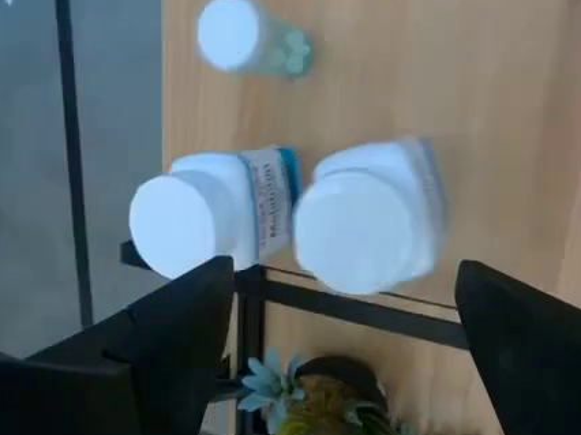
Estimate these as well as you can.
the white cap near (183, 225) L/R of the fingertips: left
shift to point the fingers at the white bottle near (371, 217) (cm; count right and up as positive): (0.9, 0.6)
